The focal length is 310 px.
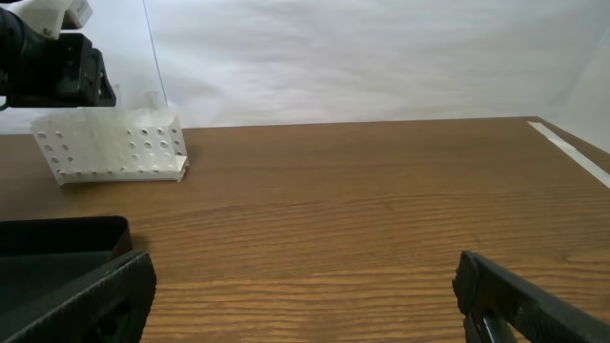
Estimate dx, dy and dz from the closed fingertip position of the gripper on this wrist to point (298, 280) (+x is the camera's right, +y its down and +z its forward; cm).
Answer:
(-0.7, 7.5, 20.8)

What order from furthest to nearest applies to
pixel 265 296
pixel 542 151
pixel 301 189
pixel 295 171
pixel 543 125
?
pixel 543 125 → pixel 542 151 → pixel 295 171 → pixel 301 189 → pixel 265 296

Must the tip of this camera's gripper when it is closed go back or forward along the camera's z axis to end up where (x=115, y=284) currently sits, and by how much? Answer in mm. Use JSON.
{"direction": "back", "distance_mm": 19}

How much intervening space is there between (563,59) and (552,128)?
13.2 cm

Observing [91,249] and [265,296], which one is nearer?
[265,296]

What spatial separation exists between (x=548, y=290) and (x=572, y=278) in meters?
0.04

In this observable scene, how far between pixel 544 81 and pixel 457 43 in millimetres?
218

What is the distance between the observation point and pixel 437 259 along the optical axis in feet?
1.08

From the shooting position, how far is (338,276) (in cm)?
30.9

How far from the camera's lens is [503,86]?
2.038 ft

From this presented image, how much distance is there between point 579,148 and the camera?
543 mm

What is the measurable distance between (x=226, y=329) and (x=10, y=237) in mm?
246

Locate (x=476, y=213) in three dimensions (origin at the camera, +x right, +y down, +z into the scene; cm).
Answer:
(21.6, 4.9, 39.3)

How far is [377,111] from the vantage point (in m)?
0.63

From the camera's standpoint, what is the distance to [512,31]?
564 millimetres

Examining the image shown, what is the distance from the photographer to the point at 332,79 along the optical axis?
0.59 meters

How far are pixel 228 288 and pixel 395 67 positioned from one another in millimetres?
487

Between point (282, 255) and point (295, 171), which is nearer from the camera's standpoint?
point (282, 255)

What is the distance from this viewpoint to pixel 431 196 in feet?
1.39

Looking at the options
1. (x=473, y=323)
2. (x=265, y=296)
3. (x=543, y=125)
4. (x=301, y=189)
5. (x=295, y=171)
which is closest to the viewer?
(x=473, y=323)

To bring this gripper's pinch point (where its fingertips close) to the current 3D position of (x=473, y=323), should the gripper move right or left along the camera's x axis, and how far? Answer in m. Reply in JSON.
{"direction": "right", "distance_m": 0.046}

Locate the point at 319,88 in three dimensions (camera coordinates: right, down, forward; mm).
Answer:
(27, -166, 594)

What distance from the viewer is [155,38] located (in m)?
0.53

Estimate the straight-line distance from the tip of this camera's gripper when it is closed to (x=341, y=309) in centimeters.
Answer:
20.6

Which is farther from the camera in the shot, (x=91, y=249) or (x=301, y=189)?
(x=301, y=189)

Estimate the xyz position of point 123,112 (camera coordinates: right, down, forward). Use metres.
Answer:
(-0.256, -0.087, 0.434)

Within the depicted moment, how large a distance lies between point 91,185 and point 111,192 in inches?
1.70
